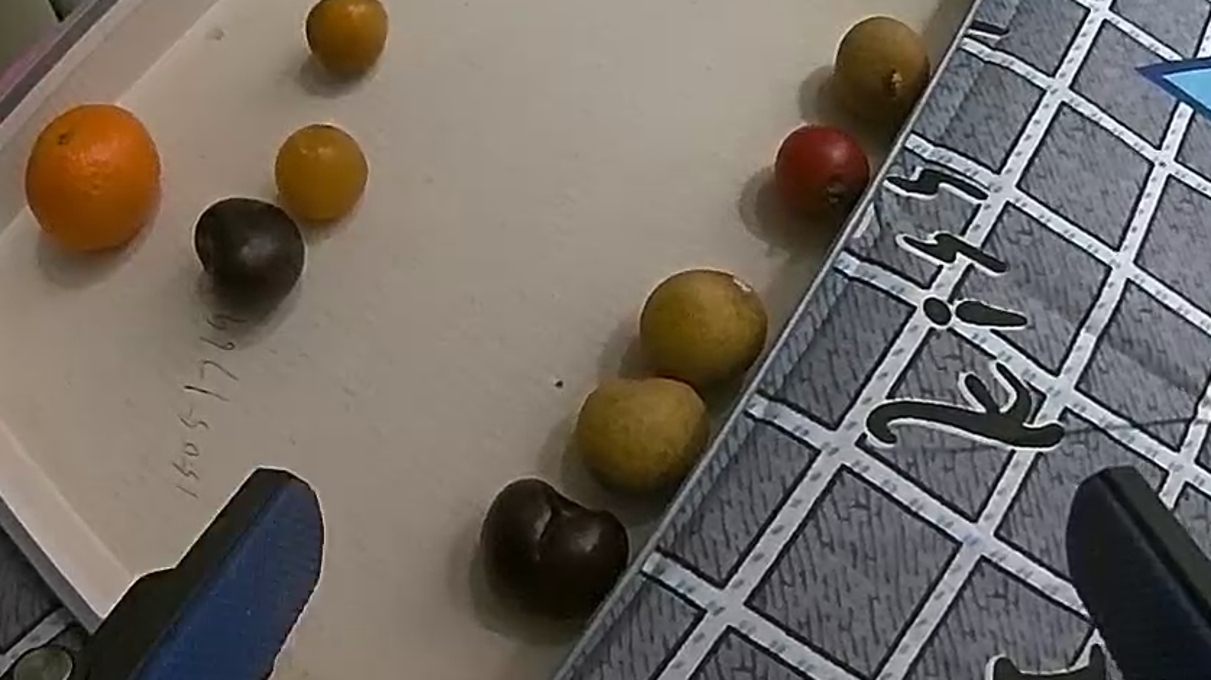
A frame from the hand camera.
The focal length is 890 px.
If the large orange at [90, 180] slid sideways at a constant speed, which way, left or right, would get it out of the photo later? right
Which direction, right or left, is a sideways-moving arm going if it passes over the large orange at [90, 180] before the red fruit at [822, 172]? right
